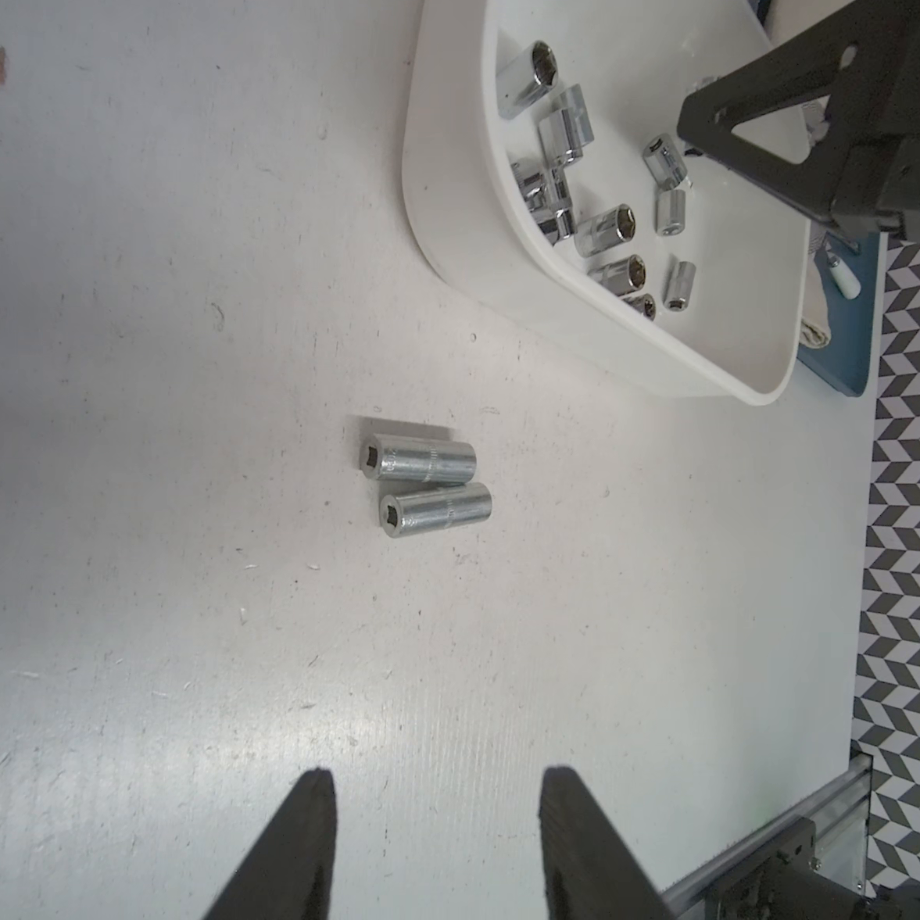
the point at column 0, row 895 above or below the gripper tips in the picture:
Below
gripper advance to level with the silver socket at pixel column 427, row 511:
12.2 cm
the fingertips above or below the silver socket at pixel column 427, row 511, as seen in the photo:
Below
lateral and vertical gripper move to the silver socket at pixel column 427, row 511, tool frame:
Right: 1.1 cm, then down: 2.1 cm
